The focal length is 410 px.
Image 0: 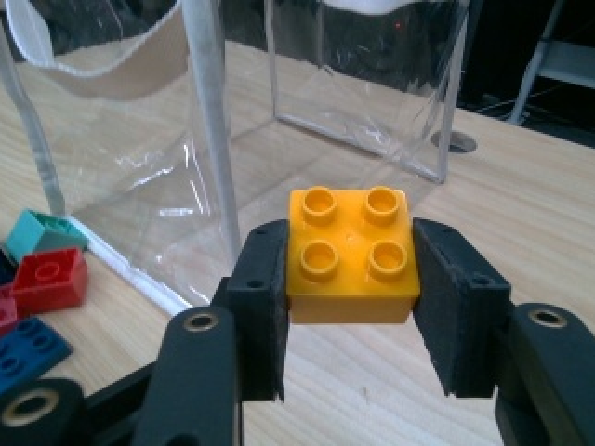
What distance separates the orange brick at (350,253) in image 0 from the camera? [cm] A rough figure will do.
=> 10
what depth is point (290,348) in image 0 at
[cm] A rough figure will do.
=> 23
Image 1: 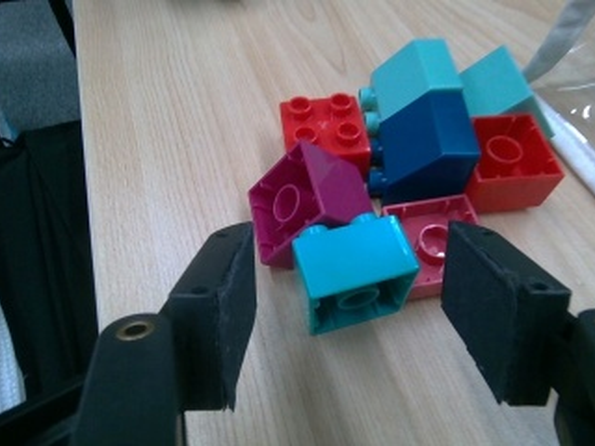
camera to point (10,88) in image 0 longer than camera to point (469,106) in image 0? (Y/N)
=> N
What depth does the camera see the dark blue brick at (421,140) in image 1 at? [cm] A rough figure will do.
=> 14
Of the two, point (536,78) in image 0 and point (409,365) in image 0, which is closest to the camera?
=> point (409,365) in image 0
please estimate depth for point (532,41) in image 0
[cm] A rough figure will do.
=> 171
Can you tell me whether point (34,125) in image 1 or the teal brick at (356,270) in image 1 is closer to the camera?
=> teal brick at (356,270) in image 1
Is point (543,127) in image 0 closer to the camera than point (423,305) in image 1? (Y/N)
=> N
